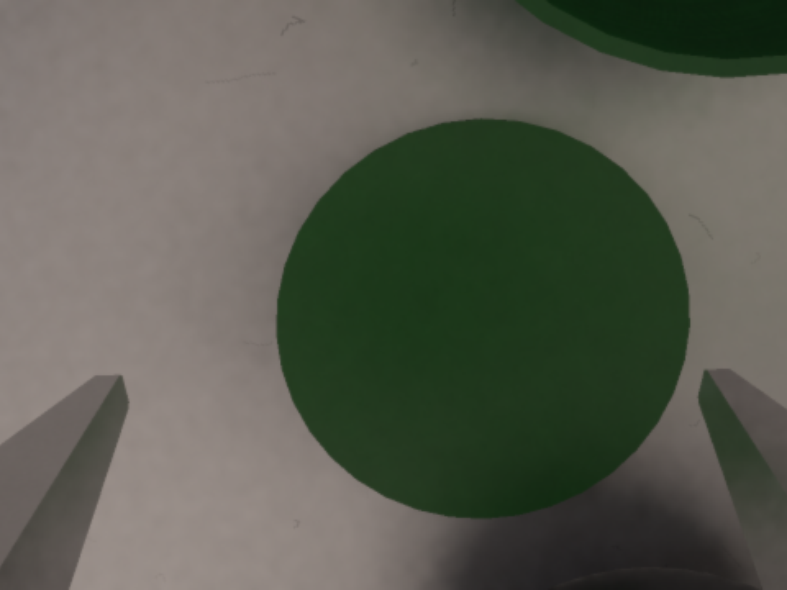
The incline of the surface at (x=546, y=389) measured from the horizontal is 0 deg.
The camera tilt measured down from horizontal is 77 deg.
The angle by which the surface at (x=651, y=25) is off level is 63 deg.
